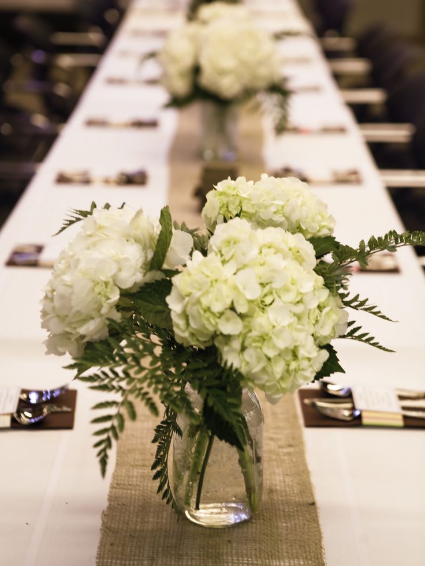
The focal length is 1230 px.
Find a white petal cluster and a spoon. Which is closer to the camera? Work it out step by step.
White petal cluster: pixel (258, 306), depth ≈ 119.4 cm
Spoon: pixel (37, 413), depth ≈ 158.9 cm
Comparison: 119.4 < 158.9
Closer to the camera: white petal cluster
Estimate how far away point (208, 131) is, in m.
2.555
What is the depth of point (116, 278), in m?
1.219
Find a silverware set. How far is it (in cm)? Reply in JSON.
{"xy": [102, 180], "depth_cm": 245.7}
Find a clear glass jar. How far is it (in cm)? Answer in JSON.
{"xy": [217, 469], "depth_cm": 133.6}
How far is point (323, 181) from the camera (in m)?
2.477
